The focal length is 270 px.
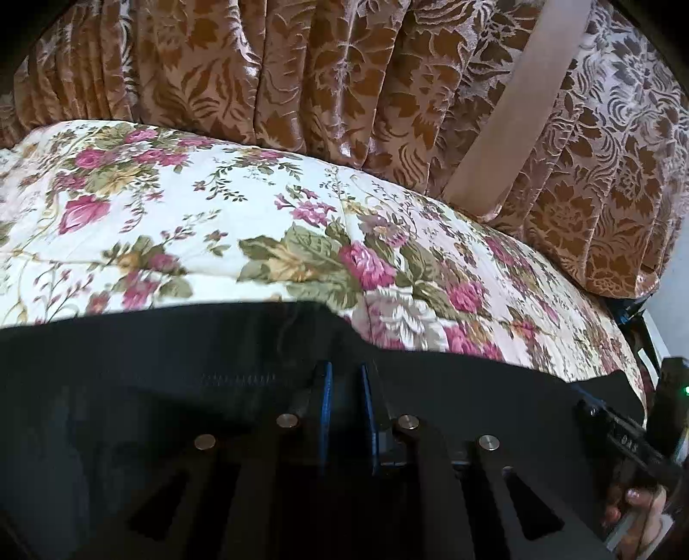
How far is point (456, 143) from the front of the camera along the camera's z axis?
36.2 centimetres

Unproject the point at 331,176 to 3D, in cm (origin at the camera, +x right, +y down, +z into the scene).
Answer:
(-1.3, -15.6, 30.8)

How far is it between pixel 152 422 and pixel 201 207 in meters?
0.164

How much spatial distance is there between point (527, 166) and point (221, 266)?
0.530m

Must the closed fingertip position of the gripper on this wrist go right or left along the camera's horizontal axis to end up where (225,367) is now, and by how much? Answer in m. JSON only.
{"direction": "left", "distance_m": 0.049}

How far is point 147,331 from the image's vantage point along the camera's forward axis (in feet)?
0.303

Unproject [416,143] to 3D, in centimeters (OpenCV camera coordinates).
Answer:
(11.1, -23.4, 33.5)

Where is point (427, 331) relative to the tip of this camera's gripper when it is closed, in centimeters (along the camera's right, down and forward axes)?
(5.8, -1.4, 4.1)

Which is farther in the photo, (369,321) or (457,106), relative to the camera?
(457,106)

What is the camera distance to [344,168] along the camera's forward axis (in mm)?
343

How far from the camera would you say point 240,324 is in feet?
0.381

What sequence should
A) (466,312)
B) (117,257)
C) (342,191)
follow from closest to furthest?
(117,257), (466,312), (342,191)

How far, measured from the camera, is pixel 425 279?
221 millimetres

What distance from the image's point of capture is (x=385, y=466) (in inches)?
2.44

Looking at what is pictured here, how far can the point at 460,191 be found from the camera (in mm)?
401

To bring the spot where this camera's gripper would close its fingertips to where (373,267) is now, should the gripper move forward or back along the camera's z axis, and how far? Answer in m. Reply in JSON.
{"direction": "forward", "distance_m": 0.068}

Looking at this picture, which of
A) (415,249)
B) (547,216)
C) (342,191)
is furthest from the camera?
(547,216)

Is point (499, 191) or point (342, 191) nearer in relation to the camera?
point (342, 191)

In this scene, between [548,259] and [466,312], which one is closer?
[466,312]

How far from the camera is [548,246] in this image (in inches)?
20.49

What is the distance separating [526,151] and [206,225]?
45.4 cm

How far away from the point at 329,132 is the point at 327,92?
2.62 inches

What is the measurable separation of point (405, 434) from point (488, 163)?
1.418 feet

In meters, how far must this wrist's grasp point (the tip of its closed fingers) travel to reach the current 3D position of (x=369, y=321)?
0.041

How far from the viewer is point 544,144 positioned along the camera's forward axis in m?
0.315

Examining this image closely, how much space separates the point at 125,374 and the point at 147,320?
2.7cm

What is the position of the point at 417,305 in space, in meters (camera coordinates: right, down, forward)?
(0.054, 0.003, 0.188)
